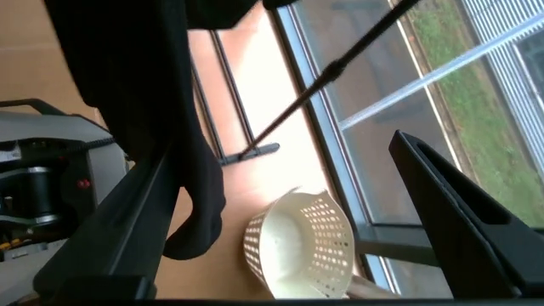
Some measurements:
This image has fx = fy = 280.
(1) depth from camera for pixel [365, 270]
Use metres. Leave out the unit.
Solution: 1.330
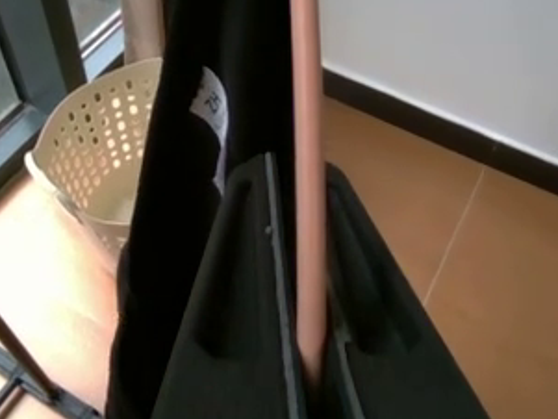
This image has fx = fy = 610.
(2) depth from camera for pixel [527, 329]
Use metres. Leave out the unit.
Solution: 1.226
